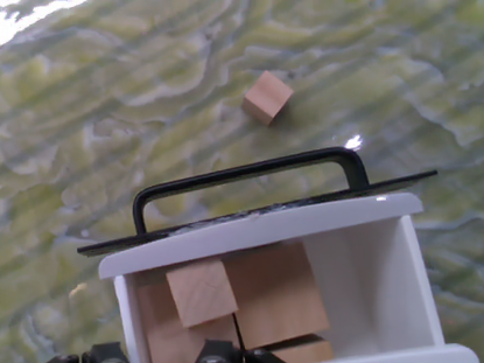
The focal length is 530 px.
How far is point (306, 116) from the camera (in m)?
0.470
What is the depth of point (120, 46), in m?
0.481
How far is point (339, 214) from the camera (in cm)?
29.6
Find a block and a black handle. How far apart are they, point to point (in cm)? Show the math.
Block: pixel (197, 280), depth ≈ 29.8 cm
Black handle: pixel (337, 155), depth ≈ 33.2 cm
Difference in the image plane ≈ 11.6 cm
Depth difference = 33.2 - 29.8 = 3.4 cm
Total distance = √(difference in the image plane² + depth difference²) = √(11.6² + 3.4²) = 12.1 cm
